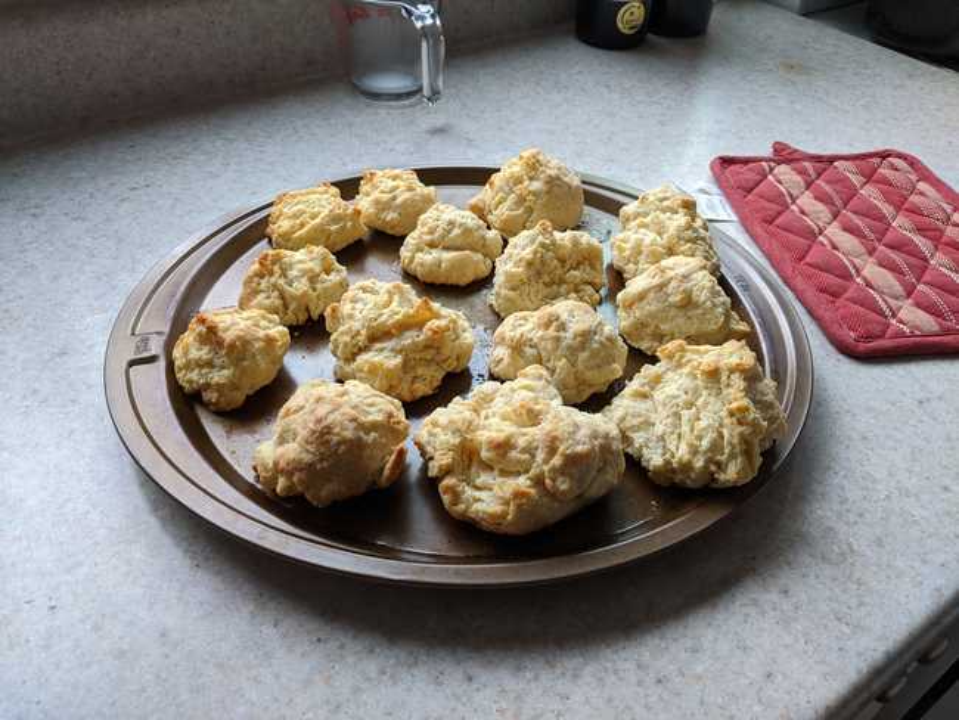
depth of the metal baking pan at (410,503):
526 mm
the metal baking pan at (410,503) max extent:
331 mm
the biscuit at (518,455) width (real):
94 mm
